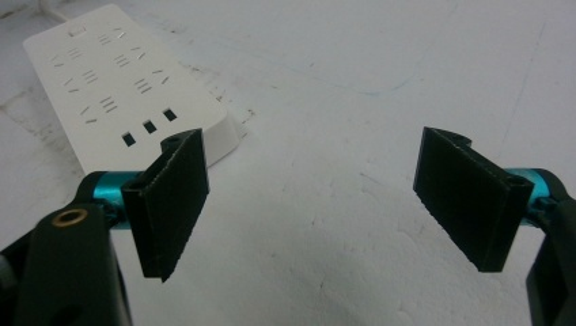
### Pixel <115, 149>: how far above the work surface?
approx. 0.029 m

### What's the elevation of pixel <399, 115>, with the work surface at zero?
approx. 0.000 m

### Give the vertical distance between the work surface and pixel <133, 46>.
approx. 0.029 m

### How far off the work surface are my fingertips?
approx. 0.057 m

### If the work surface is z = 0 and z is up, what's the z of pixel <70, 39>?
approx. 0.029 m

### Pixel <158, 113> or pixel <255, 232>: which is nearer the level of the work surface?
pixel <255, 232>

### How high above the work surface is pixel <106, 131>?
approx. 0.029 m

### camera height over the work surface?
approx. 0.153 m

